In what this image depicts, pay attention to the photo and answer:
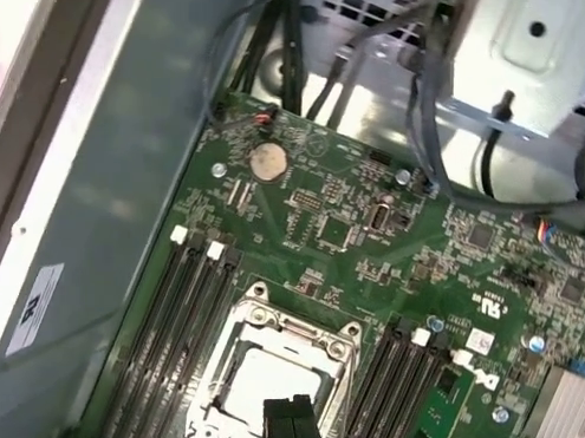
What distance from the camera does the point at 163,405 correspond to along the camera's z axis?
0.823 feet

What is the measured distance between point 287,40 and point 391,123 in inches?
2.97

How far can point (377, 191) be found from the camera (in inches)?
10.27

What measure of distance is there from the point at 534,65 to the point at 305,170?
118mm

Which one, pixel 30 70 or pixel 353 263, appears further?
pixel 353 263

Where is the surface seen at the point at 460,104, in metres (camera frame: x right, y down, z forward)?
(0.064, -0.044, 0.185)

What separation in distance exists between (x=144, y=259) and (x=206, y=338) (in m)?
0.054

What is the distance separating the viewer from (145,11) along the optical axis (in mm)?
113

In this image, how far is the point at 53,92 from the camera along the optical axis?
0.105 meters

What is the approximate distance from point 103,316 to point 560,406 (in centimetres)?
24.0

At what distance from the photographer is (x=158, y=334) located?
25.0 cm

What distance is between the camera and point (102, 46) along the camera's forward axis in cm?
10.7

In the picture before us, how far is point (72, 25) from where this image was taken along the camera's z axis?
10.6cm

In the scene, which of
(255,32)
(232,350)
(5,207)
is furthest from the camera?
(255,32)

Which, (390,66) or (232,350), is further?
(390,66)

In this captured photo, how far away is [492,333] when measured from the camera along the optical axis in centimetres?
26.1

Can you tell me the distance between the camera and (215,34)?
215 millimetres

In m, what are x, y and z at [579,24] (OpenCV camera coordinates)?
(0.107, -0.072, 0.182)

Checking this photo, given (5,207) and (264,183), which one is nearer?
(5,207)

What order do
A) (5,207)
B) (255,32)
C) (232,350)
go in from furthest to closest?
(255,32) > (232,350) > (5,207)

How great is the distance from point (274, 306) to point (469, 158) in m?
0.140

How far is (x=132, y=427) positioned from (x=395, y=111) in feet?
0.761

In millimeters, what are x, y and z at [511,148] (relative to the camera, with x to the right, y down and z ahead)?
(125, -40, 277)
